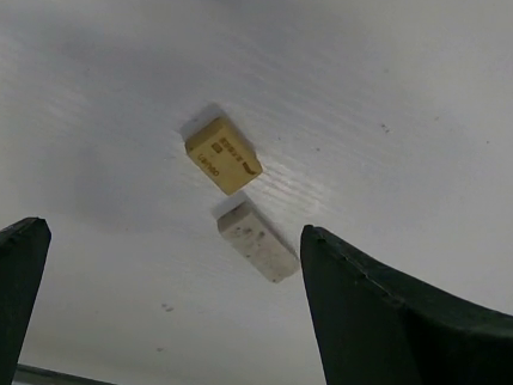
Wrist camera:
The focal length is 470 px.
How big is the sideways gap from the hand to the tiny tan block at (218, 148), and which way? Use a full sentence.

The lateral shift required before the jaws line up with the tiny tan block at (218, 148) is 1.8 centimeters right.

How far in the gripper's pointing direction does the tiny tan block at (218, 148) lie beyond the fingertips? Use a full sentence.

Counting only the direction the gripper points, the tiny tan block at (218, 148) is ahead of the jaw tips by 6.6 centimeters.

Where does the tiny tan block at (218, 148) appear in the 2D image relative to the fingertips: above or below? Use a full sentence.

The tiny tan block at (218, 148) appears above the fingertips in the 2D image.

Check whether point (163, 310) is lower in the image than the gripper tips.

Yes.

